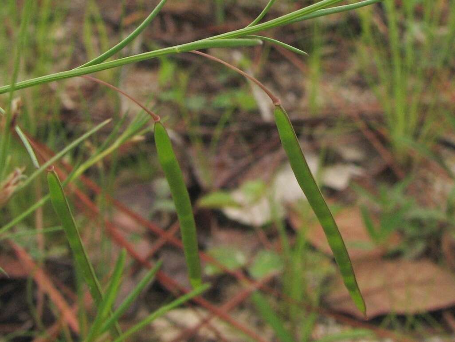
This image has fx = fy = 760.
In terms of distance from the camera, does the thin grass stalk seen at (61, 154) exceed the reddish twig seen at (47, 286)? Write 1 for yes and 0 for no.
0

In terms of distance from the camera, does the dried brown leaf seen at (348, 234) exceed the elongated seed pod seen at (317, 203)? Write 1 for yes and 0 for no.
1

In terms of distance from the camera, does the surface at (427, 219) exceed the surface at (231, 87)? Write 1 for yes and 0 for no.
0

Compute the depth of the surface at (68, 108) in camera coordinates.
Around 390 mm.

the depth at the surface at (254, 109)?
Around 416 mm.

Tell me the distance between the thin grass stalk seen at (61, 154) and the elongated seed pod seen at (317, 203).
Around 54 mm.

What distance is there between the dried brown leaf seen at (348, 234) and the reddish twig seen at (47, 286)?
Around 129 mm.

